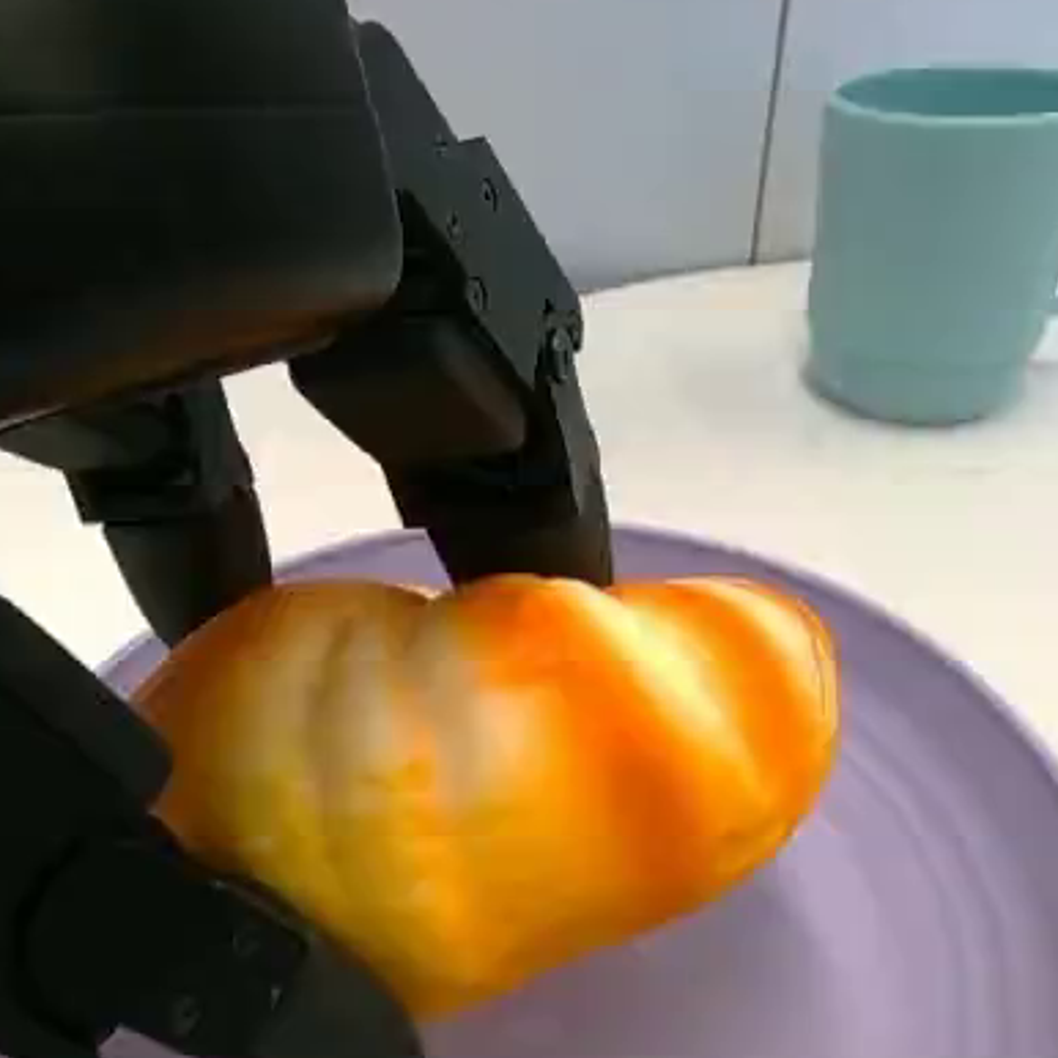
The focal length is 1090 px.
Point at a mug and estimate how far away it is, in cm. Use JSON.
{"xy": [955, 182], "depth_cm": 28.3}
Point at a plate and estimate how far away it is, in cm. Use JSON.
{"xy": [900, 1037], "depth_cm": 17.2}
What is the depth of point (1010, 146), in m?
0.274
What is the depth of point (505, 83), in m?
0.399
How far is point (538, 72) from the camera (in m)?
0.398
